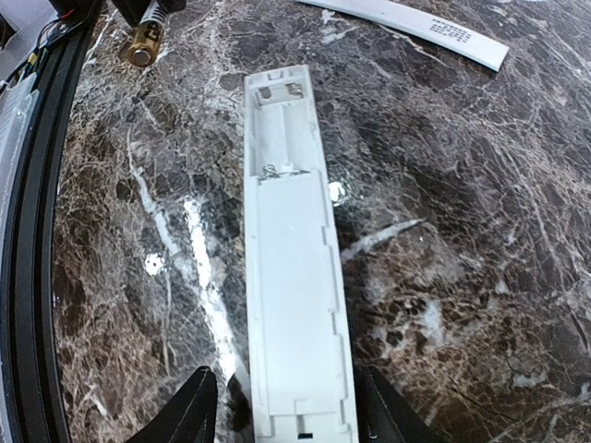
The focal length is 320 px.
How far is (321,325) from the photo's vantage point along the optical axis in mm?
85

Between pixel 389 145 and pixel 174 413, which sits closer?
pixel 174 413

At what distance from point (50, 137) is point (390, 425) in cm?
27.0

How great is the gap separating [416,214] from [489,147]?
0.052m

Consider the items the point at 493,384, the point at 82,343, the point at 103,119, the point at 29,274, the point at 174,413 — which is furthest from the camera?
the point at 103,119

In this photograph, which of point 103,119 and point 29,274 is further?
point 103,119

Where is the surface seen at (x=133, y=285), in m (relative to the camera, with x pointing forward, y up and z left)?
(0.128, -0.028, 0.068)

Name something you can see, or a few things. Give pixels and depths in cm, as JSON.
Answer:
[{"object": "thin white printed strip", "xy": [416, 23], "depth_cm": 15.6}]

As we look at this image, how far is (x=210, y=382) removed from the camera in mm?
88

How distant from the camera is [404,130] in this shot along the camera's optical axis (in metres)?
0.132

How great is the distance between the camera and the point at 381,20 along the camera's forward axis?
0.536 feet

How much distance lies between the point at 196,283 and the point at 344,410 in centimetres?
7.5

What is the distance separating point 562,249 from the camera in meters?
0.097

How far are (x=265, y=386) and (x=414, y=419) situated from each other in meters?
0.042

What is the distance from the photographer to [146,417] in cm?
10.3

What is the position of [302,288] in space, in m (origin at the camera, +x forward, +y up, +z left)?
(0.091, -0.019, -0.005)

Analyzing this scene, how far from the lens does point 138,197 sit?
146 millimetres

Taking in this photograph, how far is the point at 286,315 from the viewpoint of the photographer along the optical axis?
0.089m
